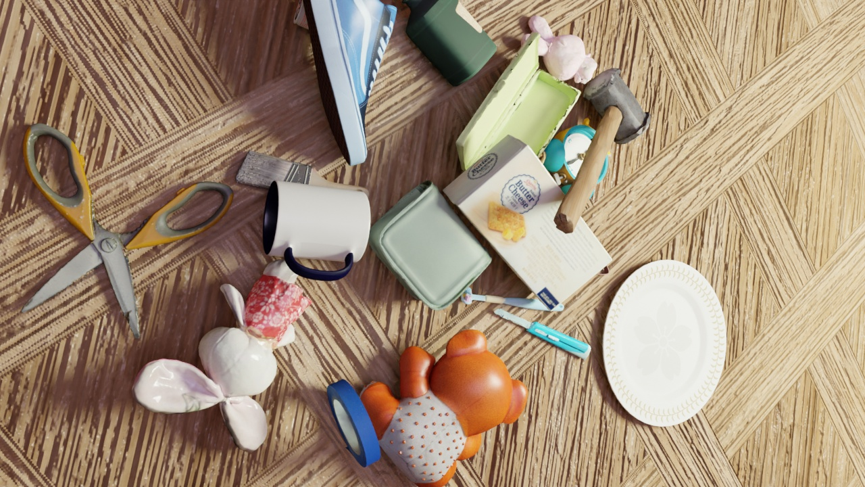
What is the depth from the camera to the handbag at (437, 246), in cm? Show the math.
Edge pixels: (394, 205), (465, 291)
Real size across the view ≈ 13.1 cm
Size in the image = √((465 - 394)² + (291 - 205)²) = 112 px
Focal length ≈ 620 px
Distance = focal length × real size / size in the image = 620 × 13.1 / 112 = 72.5 cm
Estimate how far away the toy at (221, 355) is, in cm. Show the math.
Edge pixels: (297, 274), (230, 433)
Real size across the view ≈ 17.5 cm
Size in the image = √((297 - 230)² + (433 - 274)²) = 173 px
Distance = focal length × real size / size in the image = 620 × 17.5 / 173 = 62.7 cm
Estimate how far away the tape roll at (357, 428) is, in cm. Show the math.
Edge pixels: (336, 381), (370, 464)
Real size across the view ≈ 9.7 cm
Size in the image = √((370 - 336)² + (464 - 381)²) = 90 px
Distance = focal length × real size / size in the image = 620 × 9.7 / 90 = 66.8 cm
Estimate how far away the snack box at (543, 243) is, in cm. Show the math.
Edge pixels: (476, 160), (582, 287)
Real size across the view ≈ 20.0 cm
Size in the image = √((582 - 476)² + (287 - 160)²) = 165 px
Distance = focal length × real size / size in the image = 620 × 20.0 / 165 = 75.2 cm
